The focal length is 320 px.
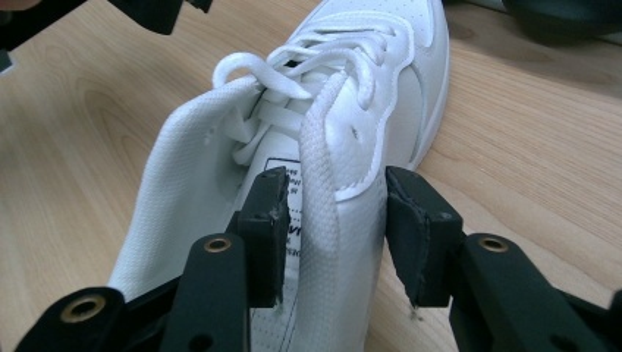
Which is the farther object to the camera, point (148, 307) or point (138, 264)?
point (138, 264)

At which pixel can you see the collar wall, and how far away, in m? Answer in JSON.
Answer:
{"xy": [358, 220], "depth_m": 0.081}

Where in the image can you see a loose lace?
[316,182]

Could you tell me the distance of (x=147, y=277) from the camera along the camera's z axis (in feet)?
0.32

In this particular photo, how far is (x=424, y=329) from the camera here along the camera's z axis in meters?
0.14

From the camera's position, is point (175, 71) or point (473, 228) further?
point (175, 71)

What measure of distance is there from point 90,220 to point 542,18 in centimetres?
30.6

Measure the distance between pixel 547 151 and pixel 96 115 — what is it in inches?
13.07

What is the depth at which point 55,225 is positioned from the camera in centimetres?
22.2

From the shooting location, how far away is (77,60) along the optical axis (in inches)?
12.92

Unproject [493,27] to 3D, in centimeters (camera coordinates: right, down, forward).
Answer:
(12.8, -10.4, 22.0)

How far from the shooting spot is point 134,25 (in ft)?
1.11

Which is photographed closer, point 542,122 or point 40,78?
point 542,122

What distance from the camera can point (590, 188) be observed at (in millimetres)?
154

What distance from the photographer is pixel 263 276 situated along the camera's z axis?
0.241ft

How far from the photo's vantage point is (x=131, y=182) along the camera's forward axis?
0.739 ft

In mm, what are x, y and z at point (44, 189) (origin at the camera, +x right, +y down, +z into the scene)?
(-204, 11, 243)

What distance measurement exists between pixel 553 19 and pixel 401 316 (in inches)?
6.98
